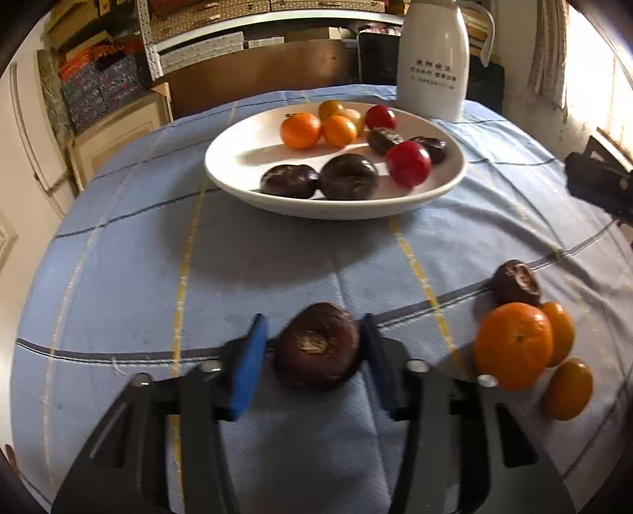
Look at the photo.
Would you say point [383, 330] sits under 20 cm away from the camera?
Yes.

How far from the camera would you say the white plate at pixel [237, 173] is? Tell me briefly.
Roughly 21.0 cm from the viewpoint.

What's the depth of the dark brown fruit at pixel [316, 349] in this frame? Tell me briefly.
It's roughly 10.1 cm from the lens.

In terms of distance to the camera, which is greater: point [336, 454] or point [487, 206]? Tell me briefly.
Point [487, 206] is the farther one.

